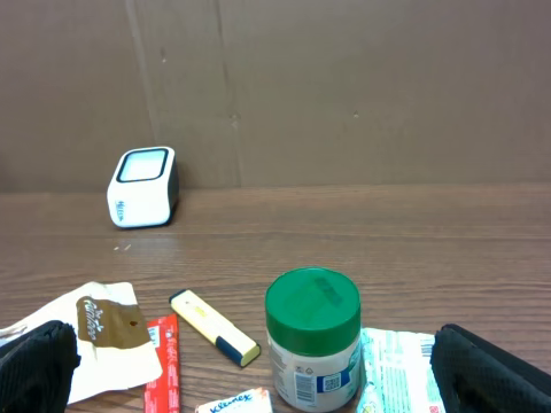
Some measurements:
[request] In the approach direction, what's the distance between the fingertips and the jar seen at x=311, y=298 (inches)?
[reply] 5.1 in.
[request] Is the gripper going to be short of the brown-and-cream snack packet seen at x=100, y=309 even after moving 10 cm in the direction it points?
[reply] Yes.
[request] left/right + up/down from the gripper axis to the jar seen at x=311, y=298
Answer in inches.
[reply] 1.4 in right; 3.6 in down.
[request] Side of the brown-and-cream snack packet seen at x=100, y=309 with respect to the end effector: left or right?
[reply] Left.
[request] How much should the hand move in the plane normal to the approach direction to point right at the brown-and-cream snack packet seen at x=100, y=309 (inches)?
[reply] 5.9 in left; 6.5 in down.
